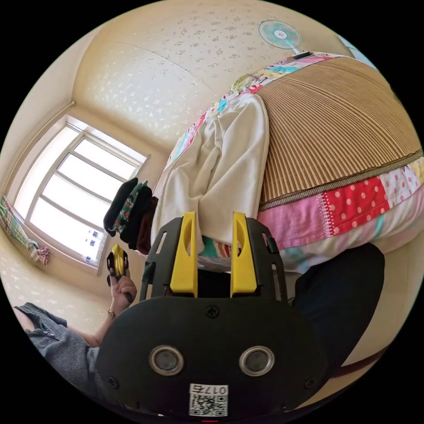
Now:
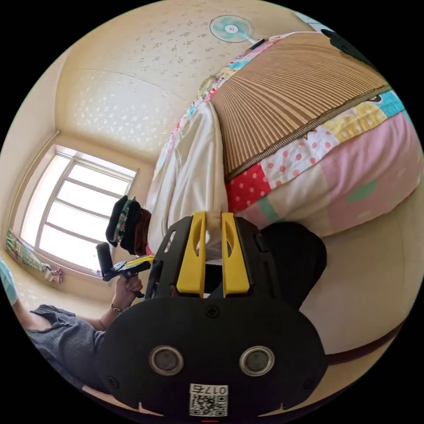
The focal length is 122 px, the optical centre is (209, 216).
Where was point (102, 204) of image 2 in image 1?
[104, 186]
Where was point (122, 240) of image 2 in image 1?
[123, 231]
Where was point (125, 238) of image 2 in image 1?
[127, 228]
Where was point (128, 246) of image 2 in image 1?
[130, 239]
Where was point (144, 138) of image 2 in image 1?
[162, 124]
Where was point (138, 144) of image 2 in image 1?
[155, 129]
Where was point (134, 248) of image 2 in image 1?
[136, 242]
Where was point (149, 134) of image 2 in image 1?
[168, 121]
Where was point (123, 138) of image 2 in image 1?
[140, 120]
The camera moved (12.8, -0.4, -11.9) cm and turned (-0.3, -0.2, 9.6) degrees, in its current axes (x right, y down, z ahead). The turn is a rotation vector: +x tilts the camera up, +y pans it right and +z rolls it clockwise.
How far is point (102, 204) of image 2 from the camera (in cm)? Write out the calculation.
Match in image 1: (104, 186)
Lens distortion: too large to triangulate
Depth by eye ≈ 161.8 cm
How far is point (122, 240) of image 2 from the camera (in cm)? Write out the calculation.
Match in image 1: (123, 231)
Lens distortion: too large to triangulate
Depth by eye ≈ 71.2 cm
